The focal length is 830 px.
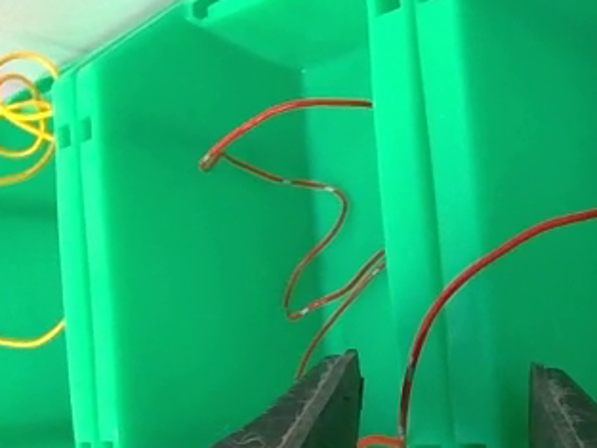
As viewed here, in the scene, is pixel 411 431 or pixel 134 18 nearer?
pixel 411 431

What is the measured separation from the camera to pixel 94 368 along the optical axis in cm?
23.9

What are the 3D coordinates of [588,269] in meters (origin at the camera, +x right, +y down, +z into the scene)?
(0.061, 0.009, 0.168)

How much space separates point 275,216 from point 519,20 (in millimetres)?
129

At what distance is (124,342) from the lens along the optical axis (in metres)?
0.235

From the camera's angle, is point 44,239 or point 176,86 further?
point 44,239

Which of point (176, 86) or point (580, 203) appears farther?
point (176, 86)

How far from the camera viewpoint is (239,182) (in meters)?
0.270

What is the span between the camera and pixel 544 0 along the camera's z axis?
17.3cm

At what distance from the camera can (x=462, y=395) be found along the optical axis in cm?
14.5

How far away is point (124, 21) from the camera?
32.2cm

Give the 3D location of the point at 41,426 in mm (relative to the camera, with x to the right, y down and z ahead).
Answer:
(-99, 80, 342)

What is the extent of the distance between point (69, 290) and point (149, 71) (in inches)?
2.64

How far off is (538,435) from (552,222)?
0.167 ft

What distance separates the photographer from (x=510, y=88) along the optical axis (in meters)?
0.159

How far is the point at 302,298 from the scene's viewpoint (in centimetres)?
27.9

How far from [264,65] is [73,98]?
2.52 inches
